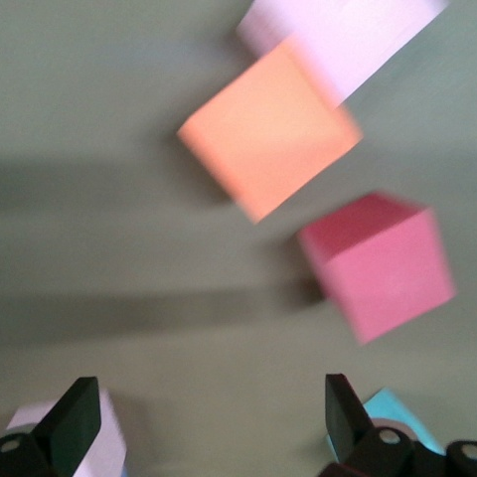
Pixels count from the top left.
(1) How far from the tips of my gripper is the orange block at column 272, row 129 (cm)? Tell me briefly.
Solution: 11.6 cm away.
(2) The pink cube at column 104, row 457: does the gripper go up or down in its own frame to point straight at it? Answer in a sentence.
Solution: Move the gripper down.
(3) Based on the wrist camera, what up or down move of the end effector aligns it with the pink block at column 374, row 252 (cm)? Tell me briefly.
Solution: Target offset 4.7 cm up.
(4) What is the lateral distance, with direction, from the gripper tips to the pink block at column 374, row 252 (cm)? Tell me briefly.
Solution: Just about 8.5 cm right.
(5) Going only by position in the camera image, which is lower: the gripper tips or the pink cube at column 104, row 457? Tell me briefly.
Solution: In the camera image, the pink cube at column 104, row 457 appears lower than the gripper tips.
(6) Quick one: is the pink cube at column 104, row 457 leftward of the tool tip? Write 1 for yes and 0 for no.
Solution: 1
